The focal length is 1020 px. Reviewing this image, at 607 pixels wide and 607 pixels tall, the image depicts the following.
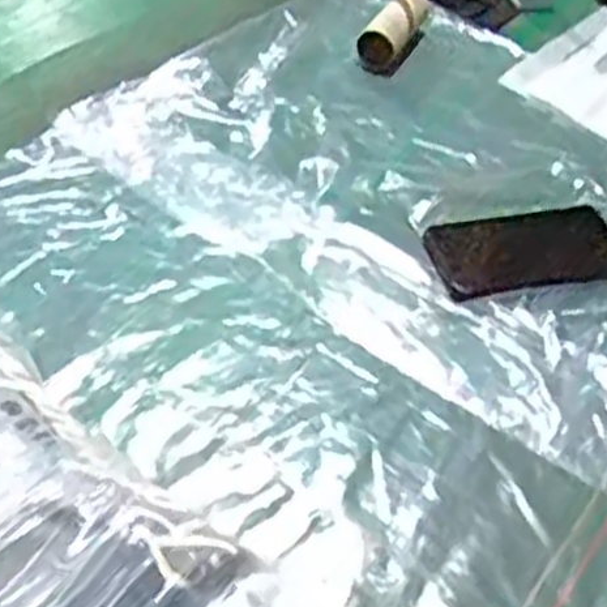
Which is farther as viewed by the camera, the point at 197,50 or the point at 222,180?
the point at 197,50

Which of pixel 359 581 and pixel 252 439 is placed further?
pixel 252 439

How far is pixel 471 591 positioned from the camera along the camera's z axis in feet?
2.061

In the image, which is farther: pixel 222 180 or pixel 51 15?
pixel 51 15

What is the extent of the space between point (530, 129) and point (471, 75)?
93 mm

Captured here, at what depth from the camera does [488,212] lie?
0.879 metres

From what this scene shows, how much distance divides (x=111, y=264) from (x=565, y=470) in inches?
14.77

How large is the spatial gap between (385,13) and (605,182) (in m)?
0.286

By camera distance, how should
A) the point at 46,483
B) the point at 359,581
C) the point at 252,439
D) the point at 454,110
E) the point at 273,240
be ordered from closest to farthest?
the point at 46,483, the point at 359,581, the point at 252,439, the point at 273,240, the point at 454,110

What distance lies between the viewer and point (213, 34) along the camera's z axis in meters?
1.034

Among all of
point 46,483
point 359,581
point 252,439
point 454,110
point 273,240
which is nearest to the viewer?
point 46,483

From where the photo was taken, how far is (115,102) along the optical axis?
0.942 m

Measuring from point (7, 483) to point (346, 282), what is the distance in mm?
415

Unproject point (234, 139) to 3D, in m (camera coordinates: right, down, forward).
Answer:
(-0.062, -0.147, 0.913)

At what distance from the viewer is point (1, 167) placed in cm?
87.8

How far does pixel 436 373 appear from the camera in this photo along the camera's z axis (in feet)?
2.446

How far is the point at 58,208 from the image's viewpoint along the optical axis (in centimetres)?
84.5

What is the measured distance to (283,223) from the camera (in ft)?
2.748

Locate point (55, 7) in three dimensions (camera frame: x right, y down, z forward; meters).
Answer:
(-0.256, -0.305, 1.056)

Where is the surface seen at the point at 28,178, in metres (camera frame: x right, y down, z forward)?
(-0.235, -0.107, 0.870)

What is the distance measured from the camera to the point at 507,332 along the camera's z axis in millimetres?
783

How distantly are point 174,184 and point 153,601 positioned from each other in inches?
20.06

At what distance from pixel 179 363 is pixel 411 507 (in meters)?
0.197
